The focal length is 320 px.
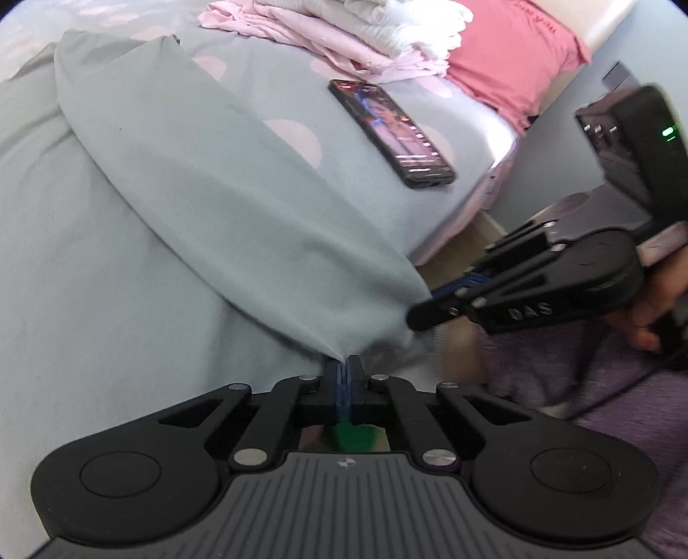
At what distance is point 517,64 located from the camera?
44.3 cm

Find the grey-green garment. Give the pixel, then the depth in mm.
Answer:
(206, 206), 167 mm

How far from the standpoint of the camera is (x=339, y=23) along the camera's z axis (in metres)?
0.284

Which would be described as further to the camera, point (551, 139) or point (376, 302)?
point (551, 139)

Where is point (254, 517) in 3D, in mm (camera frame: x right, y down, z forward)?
(-16, 39, 43)

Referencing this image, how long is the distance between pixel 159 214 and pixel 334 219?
0.107m

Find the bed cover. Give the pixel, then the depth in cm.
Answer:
(275, 86), 25.9 cm

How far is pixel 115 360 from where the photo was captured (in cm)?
11.7

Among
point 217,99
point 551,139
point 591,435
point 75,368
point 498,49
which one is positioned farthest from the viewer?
point 551,139

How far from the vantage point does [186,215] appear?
159 mm

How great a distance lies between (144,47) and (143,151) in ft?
0.559

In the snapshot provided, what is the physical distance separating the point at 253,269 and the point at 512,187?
0.982m

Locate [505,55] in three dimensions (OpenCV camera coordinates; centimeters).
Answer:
(30.0, -43.6, 43.7)

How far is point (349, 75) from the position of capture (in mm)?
322

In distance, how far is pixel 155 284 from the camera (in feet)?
0.459

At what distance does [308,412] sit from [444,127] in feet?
1.174

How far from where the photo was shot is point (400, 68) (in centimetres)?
33.9

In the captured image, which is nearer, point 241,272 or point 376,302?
point 241,272

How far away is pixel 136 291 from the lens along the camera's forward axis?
13.5 centimetres
